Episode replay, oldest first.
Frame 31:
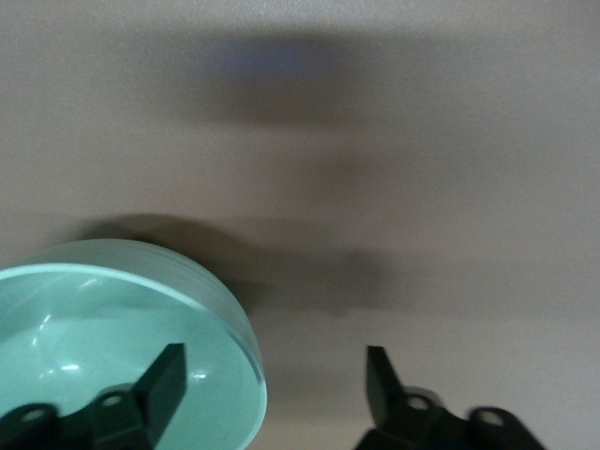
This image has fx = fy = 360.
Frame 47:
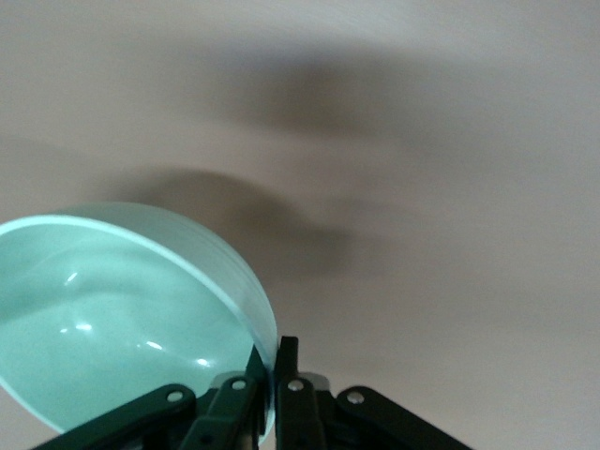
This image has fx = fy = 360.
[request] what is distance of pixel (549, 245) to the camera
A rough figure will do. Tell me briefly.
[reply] Looks like 205 mm.
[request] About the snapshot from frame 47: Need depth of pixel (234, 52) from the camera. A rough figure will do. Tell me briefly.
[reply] I'd estimate 174 mm.
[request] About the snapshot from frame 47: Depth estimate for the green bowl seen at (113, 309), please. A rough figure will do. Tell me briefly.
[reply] I'd say 182 mm.
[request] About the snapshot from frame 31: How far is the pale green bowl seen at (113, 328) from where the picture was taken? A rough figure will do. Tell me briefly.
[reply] It's roughly 191 mm from the lens.
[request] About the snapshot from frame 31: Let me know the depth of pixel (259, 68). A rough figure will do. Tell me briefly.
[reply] 145 mm from the camera.
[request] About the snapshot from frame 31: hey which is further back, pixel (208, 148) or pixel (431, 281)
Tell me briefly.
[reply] Looks like pixel (431, 281).
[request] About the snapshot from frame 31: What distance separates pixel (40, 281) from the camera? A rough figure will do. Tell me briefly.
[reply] 168 mm.
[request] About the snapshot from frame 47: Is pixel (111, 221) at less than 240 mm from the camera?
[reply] Yes.
